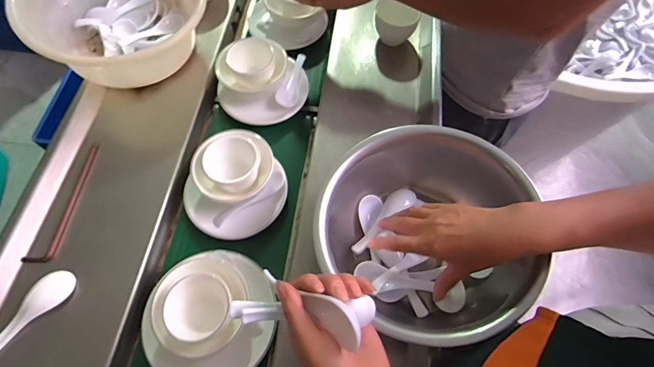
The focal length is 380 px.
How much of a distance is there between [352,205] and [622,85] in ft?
2.466

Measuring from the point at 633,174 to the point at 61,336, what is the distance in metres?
1.958

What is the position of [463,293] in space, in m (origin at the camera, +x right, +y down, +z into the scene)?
(0.164, 0.132, 0.450)

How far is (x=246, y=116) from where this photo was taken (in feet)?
2.017

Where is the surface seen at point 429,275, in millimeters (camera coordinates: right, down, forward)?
(126, 113, 461)

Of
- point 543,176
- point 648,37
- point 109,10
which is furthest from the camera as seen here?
point 543,176

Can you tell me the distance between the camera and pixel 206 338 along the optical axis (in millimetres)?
437

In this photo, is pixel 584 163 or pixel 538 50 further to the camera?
pixel 584 163

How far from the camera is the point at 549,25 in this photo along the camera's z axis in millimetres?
476

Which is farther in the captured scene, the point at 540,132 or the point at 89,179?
the point at 540,132

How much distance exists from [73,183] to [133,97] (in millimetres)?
168

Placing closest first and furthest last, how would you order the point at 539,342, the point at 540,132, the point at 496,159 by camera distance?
1. the point at 539,342
2. the point at 496,159
3. the point at 540,132

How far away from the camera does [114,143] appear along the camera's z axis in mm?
585

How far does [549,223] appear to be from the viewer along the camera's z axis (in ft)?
1.151

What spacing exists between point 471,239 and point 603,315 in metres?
0.124

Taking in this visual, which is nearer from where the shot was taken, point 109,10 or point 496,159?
point 496,159

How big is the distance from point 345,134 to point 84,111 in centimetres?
41.6

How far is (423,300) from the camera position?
1.525ft

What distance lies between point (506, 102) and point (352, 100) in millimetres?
294

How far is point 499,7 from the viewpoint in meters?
0.482

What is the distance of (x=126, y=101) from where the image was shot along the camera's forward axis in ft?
2.015

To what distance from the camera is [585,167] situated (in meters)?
1.582

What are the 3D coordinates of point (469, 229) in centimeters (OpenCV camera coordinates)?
(14.3, 4.6, 37.7)
